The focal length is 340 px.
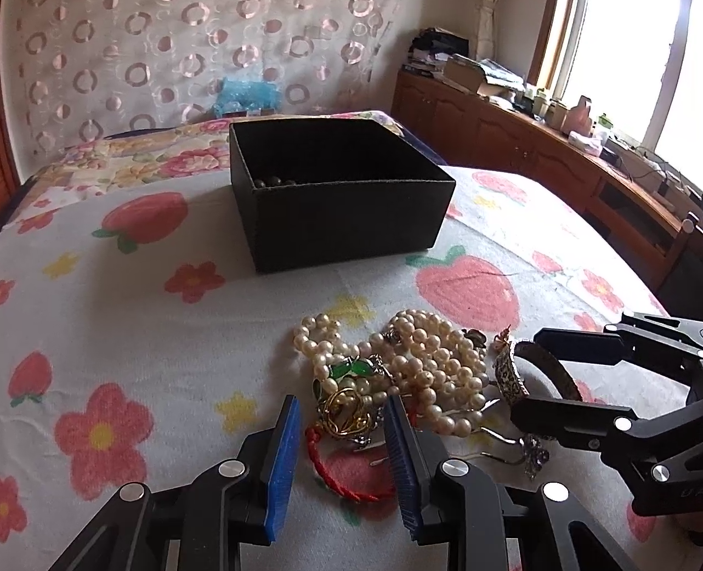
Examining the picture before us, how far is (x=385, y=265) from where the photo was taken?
0.711ft

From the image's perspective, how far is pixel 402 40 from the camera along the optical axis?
1.757 metres

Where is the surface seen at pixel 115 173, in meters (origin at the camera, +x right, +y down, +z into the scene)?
(-0.736, -0.378, 0.835)

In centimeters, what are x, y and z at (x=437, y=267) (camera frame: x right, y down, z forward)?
(5.8, -1.3, 22.5)

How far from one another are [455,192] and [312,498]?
30.3cm

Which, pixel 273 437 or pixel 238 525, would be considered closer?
pixel 238 525

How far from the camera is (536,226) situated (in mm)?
310

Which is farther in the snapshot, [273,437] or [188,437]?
[188,437]

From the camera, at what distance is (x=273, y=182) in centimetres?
25.6

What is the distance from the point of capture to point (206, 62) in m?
1.461

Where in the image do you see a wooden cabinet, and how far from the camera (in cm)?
[563, 156], 110.2 cm

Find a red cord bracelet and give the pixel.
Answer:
(344, 474)

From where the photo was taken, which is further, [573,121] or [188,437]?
[573,121]

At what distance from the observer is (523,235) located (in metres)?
0.288

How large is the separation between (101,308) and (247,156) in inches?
6.29

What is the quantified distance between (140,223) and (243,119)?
3.941 feet

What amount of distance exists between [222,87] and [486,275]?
198.4 centimetres

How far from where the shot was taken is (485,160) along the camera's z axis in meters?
1.512

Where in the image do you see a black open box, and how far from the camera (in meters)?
[333, 188], 0.171 meters

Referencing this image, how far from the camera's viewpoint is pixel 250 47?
152.0cm
